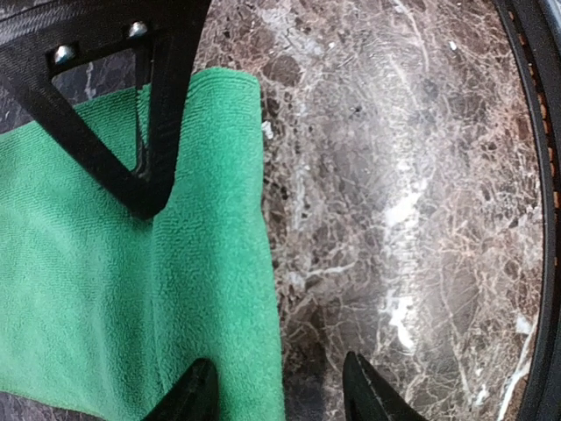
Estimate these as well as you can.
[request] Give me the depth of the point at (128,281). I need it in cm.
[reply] 10.7
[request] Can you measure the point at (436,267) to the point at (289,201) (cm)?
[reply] 7.0
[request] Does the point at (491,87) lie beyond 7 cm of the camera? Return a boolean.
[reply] True
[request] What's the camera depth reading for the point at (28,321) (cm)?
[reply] 11.5
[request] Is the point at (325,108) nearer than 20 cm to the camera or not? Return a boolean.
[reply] True
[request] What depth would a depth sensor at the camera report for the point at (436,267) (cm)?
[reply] 11.4
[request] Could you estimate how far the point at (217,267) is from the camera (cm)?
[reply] 9.5
